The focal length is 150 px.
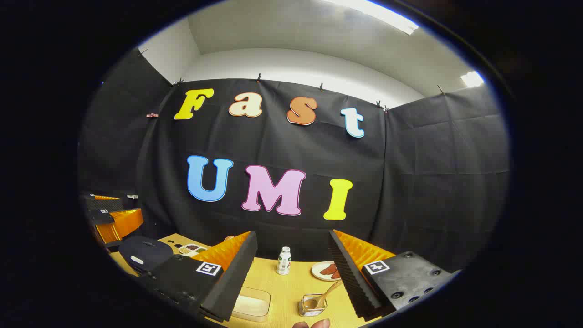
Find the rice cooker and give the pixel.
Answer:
(145, 253)

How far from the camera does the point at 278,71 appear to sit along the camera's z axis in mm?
1144

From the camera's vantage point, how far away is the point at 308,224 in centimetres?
86.0

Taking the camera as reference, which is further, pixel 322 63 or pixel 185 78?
pixel 322 63

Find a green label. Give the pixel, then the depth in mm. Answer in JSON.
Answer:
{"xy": [284, 260], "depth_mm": 535}

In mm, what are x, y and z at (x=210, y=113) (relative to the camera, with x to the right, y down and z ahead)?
(-573, -431, 850)

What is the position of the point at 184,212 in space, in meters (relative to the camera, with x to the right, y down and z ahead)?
(-0.719, 0.343, 0.744)

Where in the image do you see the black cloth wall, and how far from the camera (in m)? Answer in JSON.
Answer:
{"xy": [410, 182], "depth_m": 0.786}

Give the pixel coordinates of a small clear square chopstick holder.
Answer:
(312, 306)

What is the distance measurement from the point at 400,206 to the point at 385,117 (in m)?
0.933

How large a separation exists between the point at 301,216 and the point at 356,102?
1182 millimetres

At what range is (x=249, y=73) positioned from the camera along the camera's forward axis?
1063 mm

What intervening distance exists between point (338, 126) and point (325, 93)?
40.0 cm

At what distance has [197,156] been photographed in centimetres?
80.6

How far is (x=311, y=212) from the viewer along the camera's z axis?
0.877 m

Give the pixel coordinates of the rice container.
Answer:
[251, 304]

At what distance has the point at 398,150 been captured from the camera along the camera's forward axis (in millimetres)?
952

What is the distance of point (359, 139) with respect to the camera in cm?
103.5

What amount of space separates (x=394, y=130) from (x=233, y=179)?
1335 millimetres

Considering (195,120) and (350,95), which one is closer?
(195,120)

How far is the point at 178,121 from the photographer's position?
0.779m

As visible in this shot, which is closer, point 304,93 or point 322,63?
point 304,93

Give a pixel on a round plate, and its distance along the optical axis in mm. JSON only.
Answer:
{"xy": [324, 270], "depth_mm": 569}
